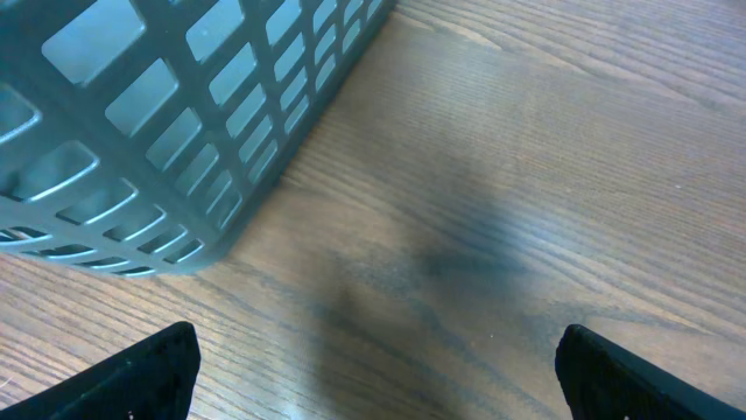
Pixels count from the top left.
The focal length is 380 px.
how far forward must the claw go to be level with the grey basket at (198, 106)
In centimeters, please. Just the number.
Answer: 6.5
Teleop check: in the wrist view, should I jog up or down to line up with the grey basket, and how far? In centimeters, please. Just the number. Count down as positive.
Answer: -4.7
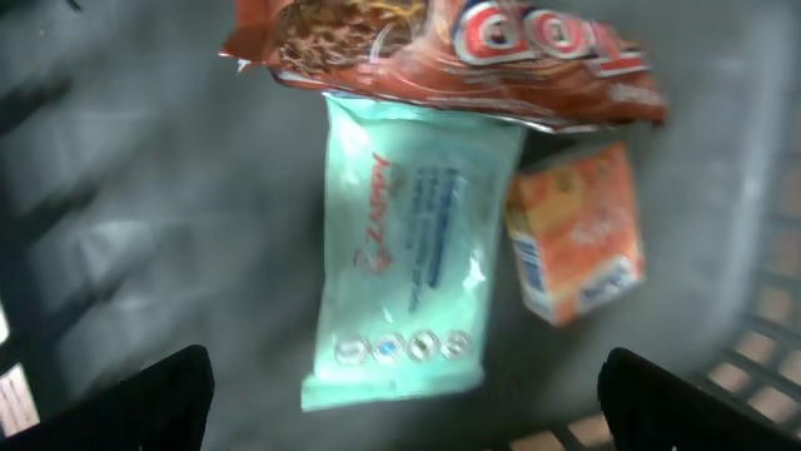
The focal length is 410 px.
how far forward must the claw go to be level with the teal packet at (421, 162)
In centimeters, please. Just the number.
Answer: 8.1
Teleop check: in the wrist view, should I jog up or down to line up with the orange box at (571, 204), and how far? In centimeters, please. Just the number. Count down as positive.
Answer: -0.5
